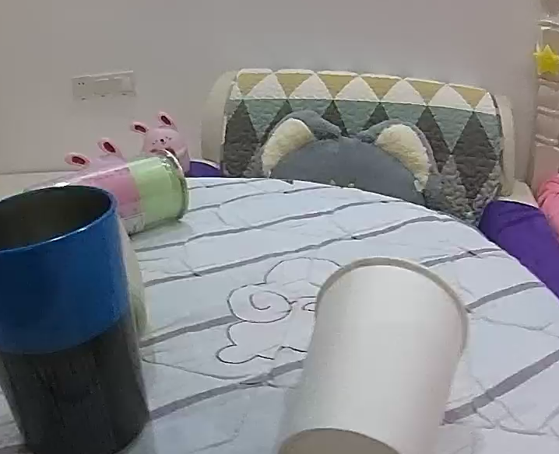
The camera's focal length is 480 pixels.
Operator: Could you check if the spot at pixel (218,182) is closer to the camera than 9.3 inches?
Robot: no
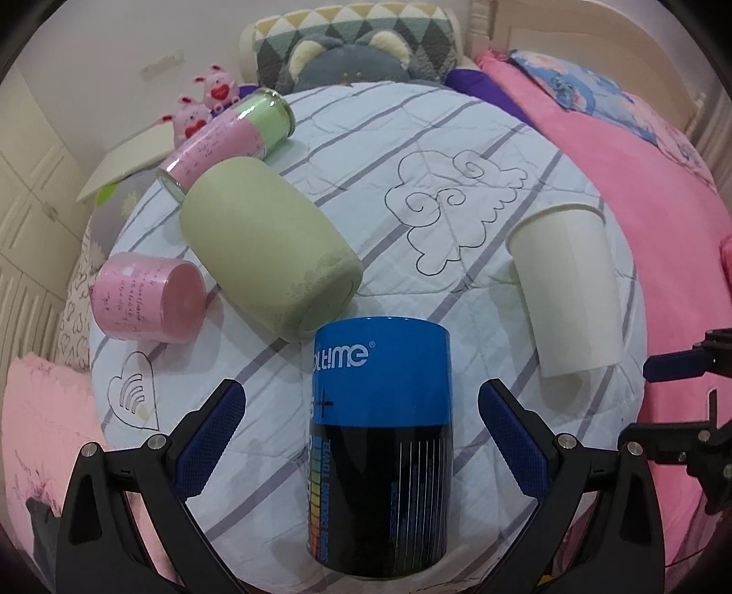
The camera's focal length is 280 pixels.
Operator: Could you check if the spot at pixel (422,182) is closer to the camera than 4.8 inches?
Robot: no
